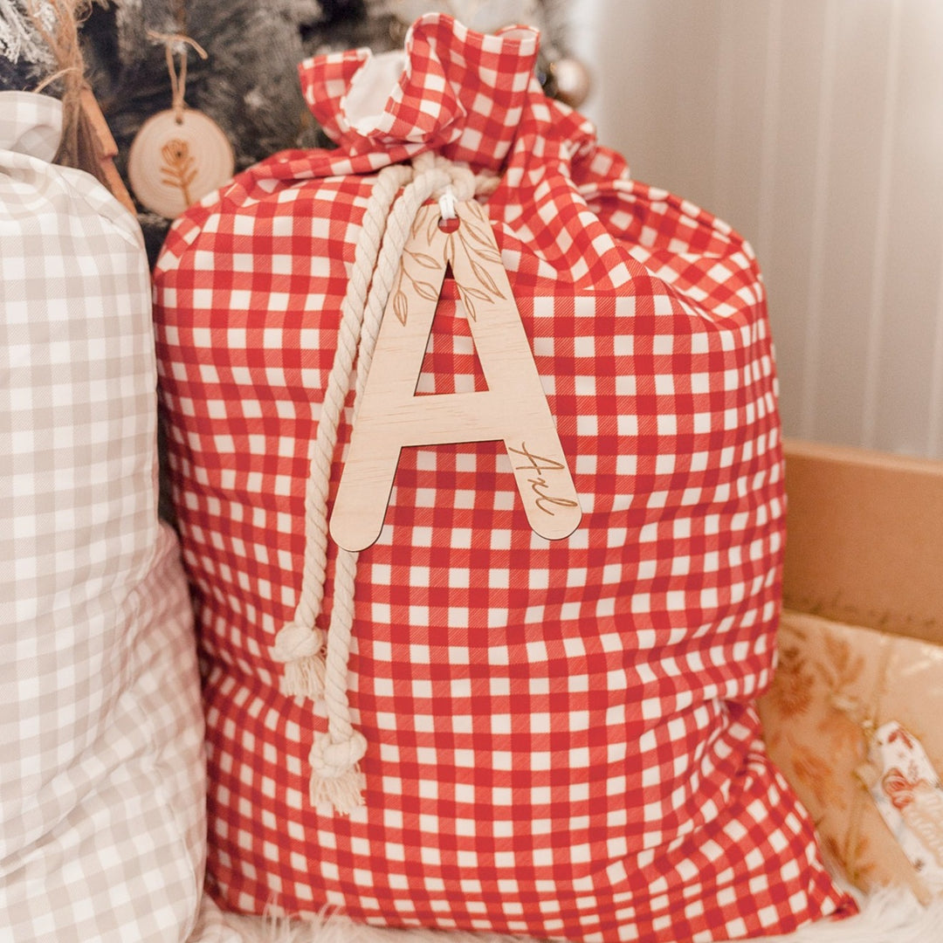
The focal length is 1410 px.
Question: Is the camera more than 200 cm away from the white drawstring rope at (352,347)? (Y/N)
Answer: N

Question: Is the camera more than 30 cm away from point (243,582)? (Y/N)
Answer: Y

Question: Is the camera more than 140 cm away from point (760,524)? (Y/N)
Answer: N

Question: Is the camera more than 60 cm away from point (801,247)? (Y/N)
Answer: Y

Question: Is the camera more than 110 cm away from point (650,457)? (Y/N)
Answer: N

